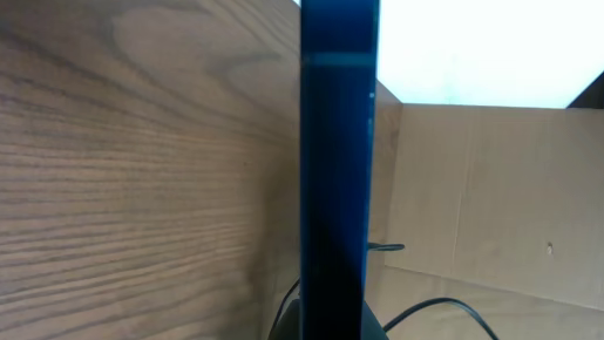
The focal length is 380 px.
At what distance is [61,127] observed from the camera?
0.219 meters

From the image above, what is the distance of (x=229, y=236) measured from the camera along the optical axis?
36.7 centimetres

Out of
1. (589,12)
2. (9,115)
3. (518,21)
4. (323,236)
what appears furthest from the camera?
(518,21)

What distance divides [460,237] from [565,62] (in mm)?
470

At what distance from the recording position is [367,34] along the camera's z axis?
0.051m

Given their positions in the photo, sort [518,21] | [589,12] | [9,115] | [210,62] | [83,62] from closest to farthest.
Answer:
[9,115], [83,62], [210,62], [589,12], [518,21]

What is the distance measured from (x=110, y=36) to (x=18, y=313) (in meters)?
0.163

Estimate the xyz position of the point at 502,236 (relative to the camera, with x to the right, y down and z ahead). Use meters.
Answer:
(0.458, 0.151, 0.829)

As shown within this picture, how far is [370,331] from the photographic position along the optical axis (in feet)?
0.237

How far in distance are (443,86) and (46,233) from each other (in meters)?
0.697

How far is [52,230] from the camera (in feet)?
0.721

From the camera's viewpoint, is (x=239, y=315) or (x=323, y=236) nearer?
(x=323, y=236)

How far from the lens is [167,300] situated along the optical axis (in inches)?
11.88

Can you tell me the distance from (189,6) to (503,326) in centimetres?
89.4

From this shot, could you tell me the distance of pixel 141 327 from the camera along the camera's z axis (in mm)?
282

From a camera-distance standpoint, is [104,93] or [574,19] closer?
[104,93]

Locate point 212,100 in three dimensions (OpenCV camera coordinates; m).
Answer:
(-0.074, -0.058, 0.327)

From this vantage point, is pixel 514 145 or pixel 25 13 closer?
pixel 25 13

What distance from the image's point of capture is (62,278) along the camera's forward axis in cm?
22.7

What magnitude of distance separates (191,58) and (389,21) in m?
0.276

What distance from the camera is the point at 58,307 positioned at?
0.226 metres

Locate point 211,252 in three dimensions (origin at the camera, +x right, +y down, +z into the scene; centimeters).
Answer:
(-8.0, 7.5, 34.6)

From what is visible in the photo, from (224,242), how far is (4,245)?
0.181 meters
